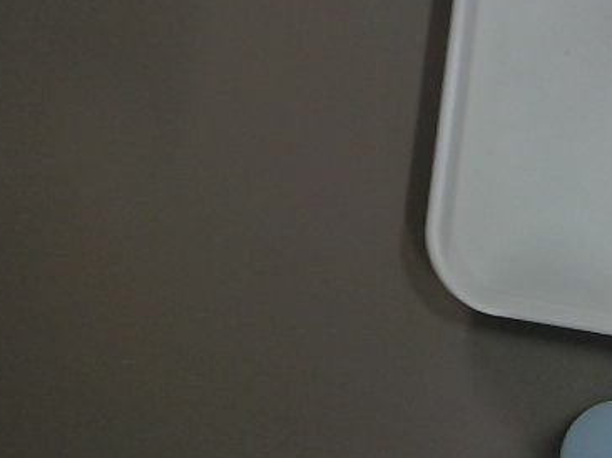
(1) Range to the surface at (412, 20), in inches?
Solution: Somewhere near 14.4 in.
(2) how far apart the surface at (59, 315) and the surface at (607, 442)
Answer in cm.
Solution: Around 23.1 cm.
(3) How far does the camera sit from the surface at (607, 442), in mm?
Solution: I'd say 322 mm.
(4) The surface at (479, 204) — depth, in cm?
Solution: The surface at (479, 204) sits about 36.1 cm away.
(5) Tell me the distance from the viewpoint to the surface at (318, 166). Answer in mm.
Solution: It's about 351 mm away.
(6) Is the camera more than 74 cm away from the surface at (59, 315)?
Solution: Nope
